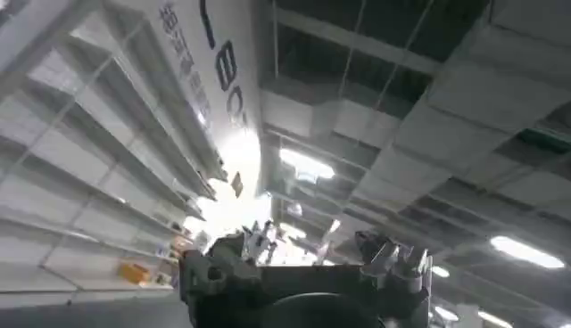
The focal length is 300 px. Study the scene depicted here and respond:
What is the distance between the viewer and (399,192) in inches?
227.93

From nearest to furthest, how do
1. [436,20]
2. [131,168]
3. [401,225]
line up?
1. [131,168]
2. [436,20]
3. [401,225]

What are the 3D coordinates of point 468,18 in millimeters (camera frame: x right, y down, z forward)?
(2066, -1741, 3359)

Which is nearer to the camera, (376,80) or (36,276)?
(36,276)

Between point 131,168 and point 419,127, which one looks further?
point 419,127

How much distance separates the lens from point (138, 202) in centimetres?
295.2

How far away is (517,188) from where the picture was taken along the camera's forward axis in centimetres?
473.7

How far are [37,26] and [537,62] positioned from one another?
11.692 feet

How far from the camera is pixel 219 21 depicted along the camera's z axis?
3.087 metres

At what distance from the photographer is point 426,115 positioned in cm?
355.2

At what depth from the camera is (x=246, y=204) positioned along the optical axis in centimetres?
793.3

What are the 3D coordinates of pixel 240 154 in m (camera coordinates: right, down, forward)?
(-0.939, -0.293, 5.719)

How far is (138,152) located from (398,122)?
3.739 meters

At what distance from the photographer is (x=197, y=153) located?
12.212 ft

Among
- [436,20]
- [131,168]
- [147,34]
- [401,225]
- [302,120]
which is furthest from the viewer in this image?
[401,225]

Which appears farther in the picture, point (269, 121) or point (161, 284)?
point (269, 121)

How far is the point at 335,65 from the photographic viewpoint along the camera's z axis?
480.9cm

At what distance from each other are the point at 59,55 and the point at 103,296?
6.562ft

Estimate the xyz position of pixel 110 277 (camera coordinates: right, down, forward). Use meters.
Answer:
(-1.854, 1.116, 3.033)

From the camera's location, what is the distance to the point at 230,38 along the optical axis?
11.281ft

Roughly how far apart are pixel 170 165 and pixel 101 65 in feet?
5.321

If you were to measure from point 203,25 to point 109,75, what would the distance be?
132.7 cm

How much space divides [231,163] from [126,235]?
2.609m
